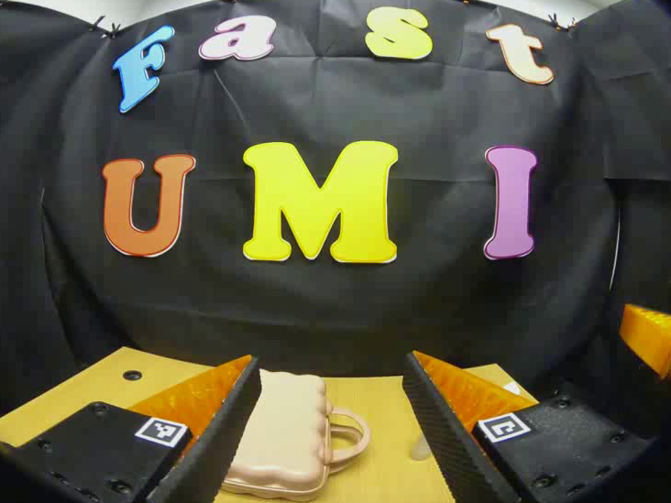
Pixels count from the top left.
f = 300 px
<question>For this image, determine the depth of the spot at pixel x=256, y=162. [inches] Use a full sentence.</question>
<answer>From the lens, the spot at pixel x=256, y=162 is about 23.7 inches away.</answer>
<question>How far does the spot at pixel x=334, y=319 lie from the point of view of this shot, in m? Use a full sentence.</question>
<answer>The spot at pixel x=334, y=319 sits 0.645 meters from the camera.</answer>
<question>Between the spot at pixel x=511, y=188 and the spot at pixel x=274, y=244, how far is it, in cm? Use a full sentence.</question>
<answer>A string stretched from the spot at pixel x=274, y=244 to the spot at pixel x=511, y=188 would measure 57.7 centimeters.</answer>
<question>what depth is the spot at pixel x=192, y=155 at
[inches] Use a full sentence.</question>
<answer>The distance from the camera to the spot at pixel x=192, y=155 is 23.8 inches.</answer>
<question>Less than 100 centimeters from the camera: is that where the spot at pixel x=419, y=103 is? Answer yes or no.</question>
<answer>yes</answer>
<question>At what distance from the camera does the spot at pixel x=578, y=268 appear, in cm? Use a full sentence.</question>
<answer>The range from the camera to the spot at pixel x=578, y=268 is 60.6 centimeters.</answer>
